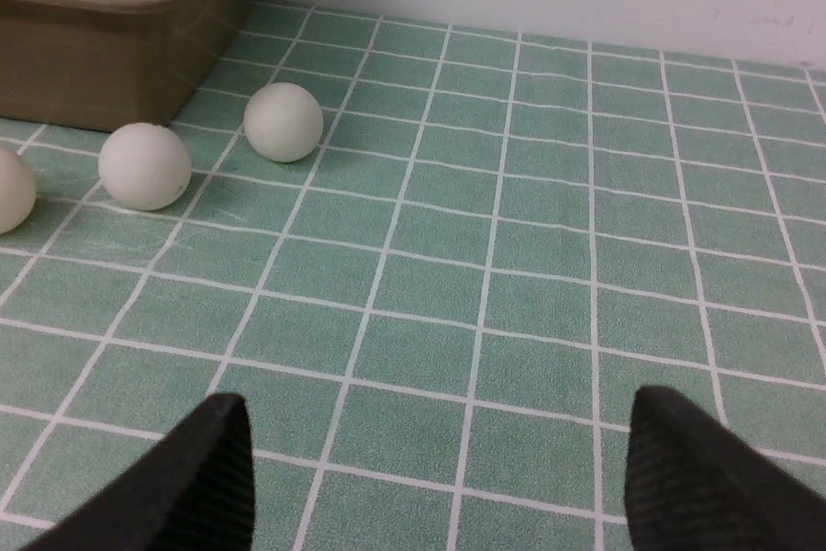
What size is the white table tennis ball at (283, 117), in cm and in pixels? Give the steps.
Actual size ~ 3.9 cm
Endpoints: (283, 83), (283, 162)
Apparent size = 162 - 83 = 79 px
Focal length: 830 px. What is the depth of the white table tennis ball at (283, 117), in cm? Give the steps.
Distance = focal length * actual size / apparent size = 830 * 3.9 / 79 = 41.0 cm
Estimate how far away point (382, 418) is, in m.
0.30
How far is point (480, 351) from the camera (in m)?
0.34
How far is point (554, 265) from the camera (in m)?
0.38
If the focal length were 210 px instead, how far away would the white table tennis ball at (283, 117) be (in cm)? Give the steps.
Distance = focal length * actual size / apparent size = 210 * 3.9 / 79 = 10.4 cm
